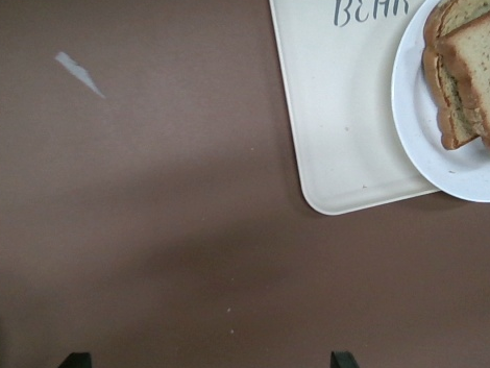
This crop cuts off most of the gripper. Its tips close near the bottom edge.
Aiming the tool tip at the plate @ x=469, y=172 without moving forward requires 24.7 cm right and 7.6 cm up.
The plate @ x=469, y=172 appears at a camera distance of 41.1 cm.
